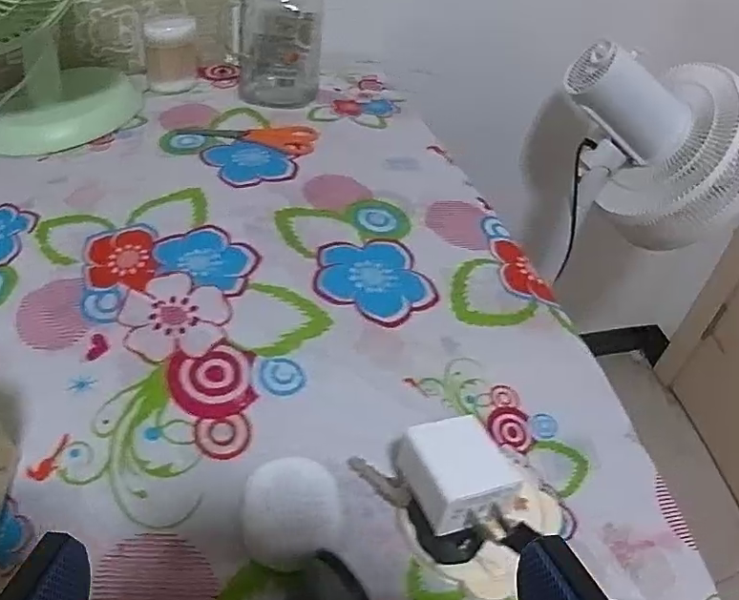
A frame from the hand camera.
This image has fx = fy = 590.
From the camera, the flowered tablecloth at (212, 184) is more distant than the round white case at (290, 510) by 21 centimeters.
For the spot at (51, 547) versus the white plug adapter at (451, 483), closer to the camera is the spot at (51, 547).
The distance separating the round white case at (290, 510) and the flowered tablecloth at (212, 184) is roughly 29 centimeters.
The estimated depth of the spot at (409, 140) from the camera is 54 centimeters.
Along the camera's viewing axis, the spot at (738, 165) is 59 centimeters out.
